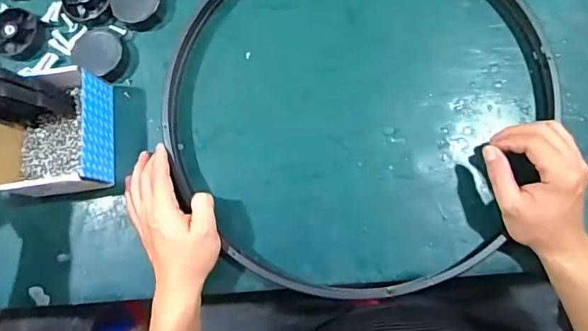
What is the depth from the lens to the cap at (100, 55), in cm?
56.7
